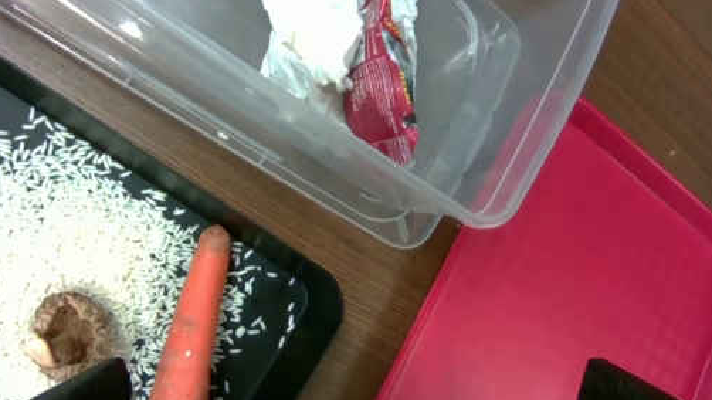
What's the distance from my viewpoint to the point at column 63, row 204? 24.2 centimetres
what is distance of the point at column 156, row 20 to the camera 17.5 centimetres
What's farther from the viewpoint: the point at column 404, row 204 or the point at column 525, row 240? the point at column 525, row 240
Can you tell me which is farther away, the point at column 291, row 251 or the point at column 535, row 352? the point at column 535, row 352
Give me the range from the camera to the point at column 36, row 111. 24.1 centimetres
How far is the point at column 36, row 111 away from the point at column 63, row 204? 5.0 centimetres
